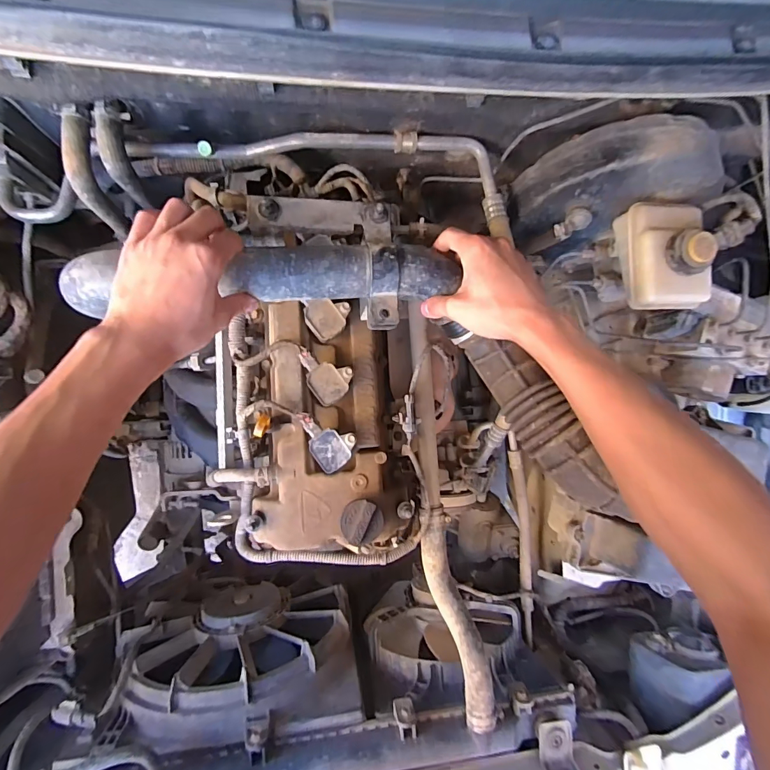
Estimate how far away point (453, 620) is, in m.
0.515
